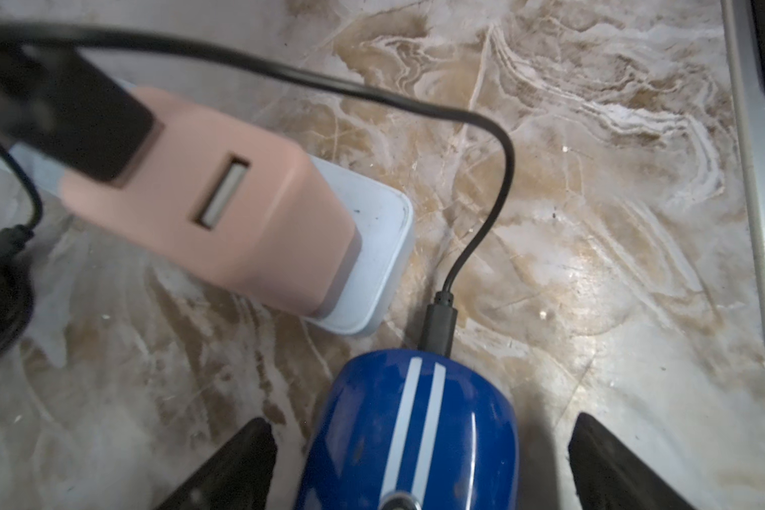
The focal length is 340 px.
### gripper-frame offset to the pink adapter? Use cm. Reply in plain English.
3.3 centimeters left, 6.8 centimeters up and 1.2 centimeters back, relative to the hand.

### Fingertips to the blue electric shaver, what's the distance? Use cm. Tell me briefly.
2.1 centimeters, roughly.

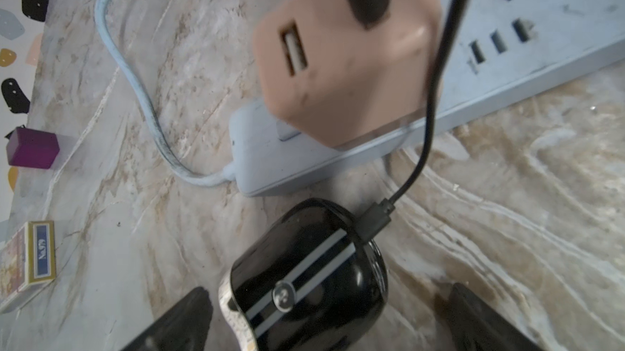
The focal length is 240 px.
### gripper-frame offset to the shaver near (x=305, y=283)? Use cm. Reply in plain English.
0.8 centimeters left, 1.2 centimeters up and 0.4 centimeters back, relative to the hand.

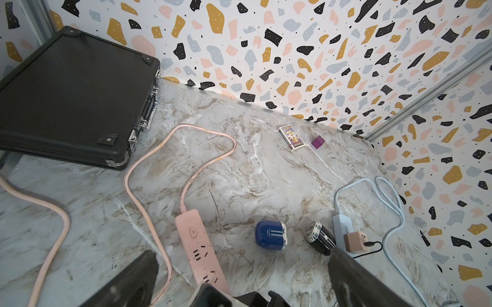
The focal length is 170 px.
### gripper-frame offset to the black case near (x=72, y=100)? Use cm. Reply in plain English.
30.8 centimeters left, 3.7 centimeters up and 26.0 centimeters forward, relative to the hand.

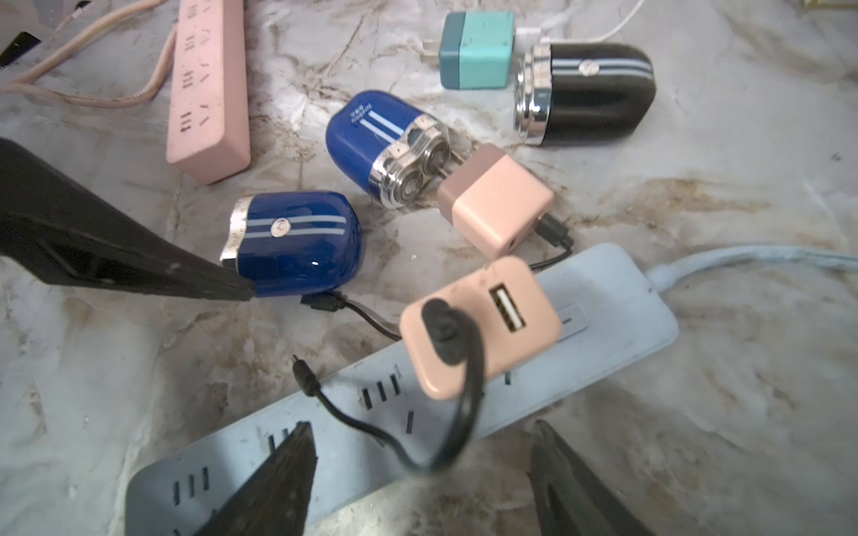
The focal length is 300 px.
### gripper-frame offset to the pale blue power strip near (x=613, y=316)? Use cm. Reply in plain English.
7.3 centimeters right, 2.0 centimeters up and 3.3 centimeters forward, relative to the hand.

